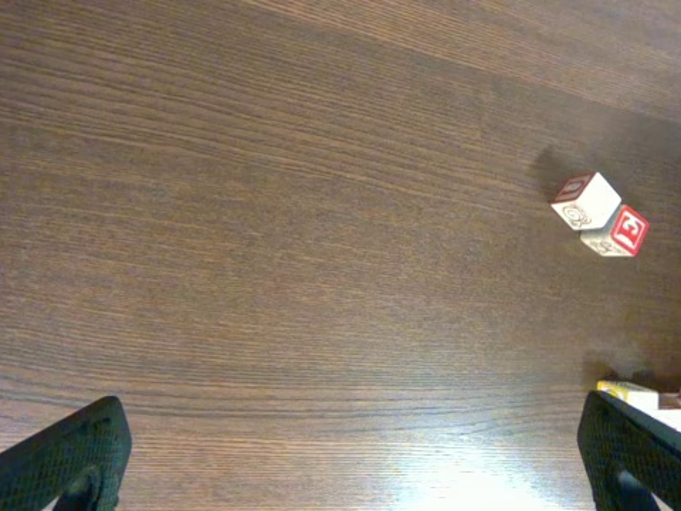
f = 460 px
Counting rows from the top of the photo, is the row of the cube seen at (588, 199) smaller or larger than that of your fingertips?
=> smaller
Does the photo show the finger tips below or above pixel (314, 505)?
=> above
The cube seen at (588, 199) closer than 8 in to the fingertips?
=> nope
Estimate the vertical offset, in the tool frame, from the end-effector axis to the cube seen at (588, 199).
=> 1.5 in down
